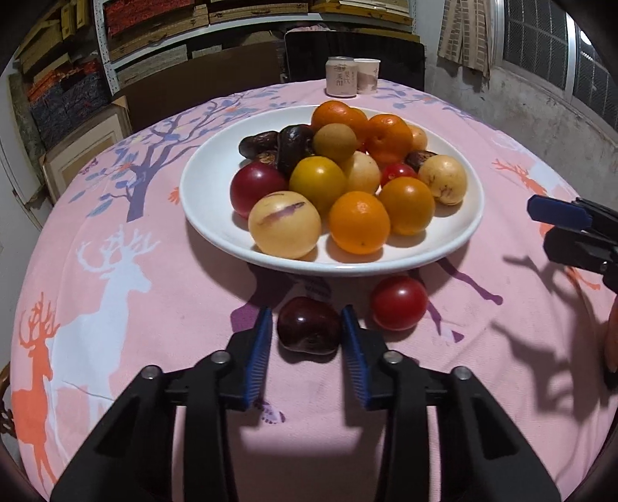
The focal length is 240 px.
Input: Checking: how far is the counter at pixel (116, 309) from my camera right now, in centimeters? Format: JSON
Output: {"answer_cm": 13.0}
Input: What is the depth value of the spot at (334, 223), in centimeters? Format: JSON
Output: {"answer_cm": 13.1}
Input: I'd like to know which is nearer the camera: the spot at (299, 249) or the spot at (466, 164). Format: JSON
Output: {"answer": "spot at (299, 249)"}
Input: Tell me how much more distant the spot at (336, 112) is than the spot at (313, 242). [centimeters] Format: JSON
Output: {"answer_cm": 2.5}
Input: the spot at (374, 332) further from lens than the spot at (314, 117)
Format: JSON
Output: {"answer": false}
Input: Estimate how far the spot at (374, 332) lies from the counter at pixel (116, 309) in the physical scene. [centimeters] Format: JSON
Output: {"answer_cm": 17.2}
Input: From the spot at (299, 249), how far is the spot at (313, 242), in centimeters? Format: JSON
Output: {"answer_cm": 1.0}
